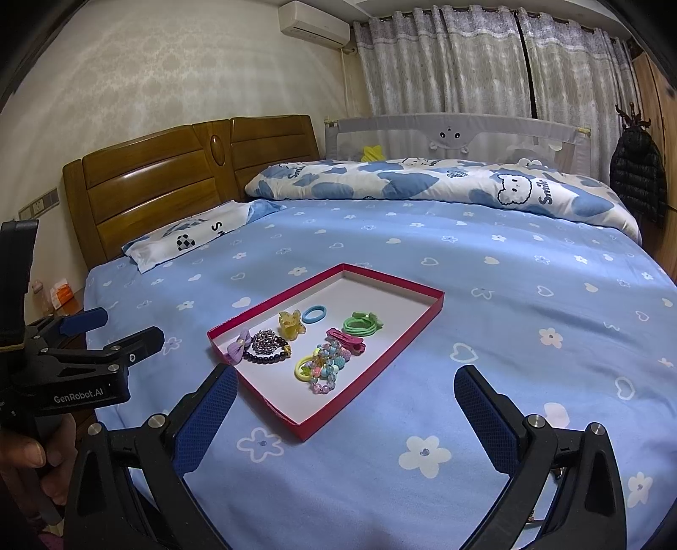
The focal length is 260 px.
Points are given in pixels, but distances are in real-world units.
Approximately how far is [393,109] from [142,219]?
7.394 ft

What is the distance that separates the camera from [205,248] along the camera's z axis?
82.0 cm

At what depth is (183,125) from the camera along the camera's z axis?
39.67 inches

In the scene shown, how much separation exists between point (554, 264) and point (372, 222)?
21.45 inches

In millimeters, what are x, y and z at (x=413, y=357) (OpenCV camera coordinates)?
(83, 81, 298)

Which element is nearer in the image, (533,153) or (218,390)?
(218,390)

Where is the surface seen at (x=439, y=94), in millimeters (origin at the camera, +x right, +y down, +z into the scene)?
(843, -1710, 1694)

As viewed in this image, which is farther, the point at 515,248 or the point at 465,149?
the point at 465,149

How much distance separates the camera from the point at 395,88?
6.153 ft

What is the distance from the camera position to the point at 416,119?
4.613 feet

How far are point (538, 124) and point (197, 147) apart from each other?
194.9 centimetres

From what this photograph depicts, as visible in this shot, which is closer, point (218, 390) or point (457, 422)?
point (218, 390)

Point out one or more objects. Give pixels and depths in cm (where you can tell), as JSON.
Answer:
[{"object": "jewelry", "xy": [321, 363], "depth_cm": 29.0}, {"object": "bed", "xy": [528, 296], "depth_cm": 36.7}, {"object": "tangled chain bracelet", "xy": [265, 342]}]

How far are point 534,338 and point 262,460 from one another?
36.1 cm

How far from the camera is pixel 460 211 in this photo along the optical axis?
0.84 meters

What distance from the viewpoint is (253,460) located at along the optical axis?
0.613 ft

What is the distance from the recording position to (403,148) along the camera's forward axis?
157.2 centimetres

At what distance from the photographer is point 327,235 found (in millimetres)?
739
